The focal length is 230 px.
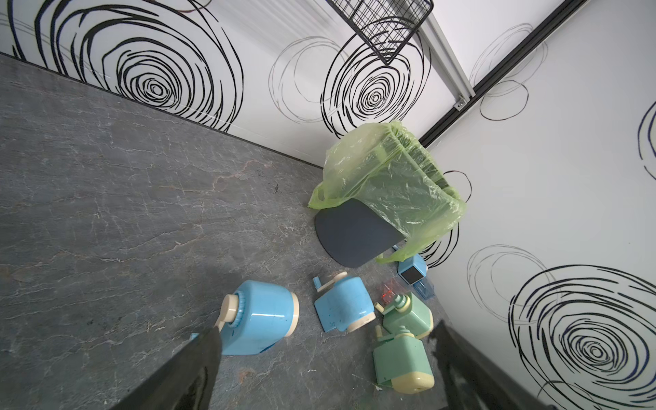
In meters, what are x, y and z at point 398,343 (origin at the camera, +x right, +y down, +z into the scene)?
(0.120, 0.210, 0.377)

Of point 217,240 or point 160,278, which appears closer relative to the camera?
point 160,278

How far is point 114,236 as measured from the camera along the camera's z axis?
0.871ft

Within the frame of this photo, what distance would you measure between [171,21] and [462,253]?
875 mm

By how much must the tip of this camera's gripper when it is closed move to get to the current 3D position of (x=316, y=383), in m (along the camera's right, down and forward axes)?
(-0.014, 0.178, 0.221)

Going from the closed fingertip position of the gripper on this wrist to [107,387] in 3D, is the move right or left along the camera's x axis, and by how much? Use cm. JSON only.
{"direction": "left", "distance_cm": 19.1}

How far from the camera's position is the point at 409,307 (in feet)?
1.448

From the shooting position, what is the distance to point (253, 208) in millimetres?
431

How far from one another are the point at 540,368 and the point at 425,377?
18.43 inches

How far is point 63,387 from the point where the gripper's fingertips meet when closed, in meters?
0.246

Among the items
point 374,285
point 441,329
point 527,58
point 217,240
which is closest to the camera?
point 441,329

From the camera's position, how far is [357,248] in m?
0.458

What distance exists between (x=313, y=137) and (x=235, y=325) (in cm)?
52.7

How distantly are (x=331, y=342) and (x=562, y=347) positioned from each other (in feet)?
1.955

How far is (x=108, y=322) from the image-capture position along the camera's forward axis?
222 millimetres

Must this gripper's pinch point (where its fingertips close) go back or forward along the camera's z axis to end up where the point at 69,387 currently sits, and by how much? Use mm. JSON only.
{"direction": "forward", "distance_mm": 91}

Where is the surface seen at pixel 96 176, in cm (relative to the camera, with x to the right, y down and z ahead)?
(-29.2, -3.7, 29.0)

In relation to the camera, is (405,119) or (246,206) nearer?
(246,206)

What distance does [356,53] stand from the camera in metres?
0.523

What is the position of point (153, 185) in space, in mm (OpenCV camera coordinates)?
(-251, -30, 332)

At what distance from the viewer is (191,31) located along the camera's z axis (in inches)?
15.27

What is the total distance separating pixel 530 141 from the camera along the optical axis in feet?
2.101

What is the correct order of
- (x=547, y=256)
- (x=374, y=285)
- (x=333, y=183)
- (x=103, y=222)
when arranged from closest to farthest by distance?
(x=103, y=222), (x=333, y=183), (x=374, y=285), (x=547, y=256)

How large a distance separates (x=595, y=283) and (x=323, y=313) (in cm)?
64.3

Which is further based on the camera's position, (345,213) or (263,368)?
(345,213)

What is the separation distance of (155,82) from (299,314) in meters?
0.468

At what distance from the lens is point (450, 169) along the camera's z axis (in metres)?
0.785
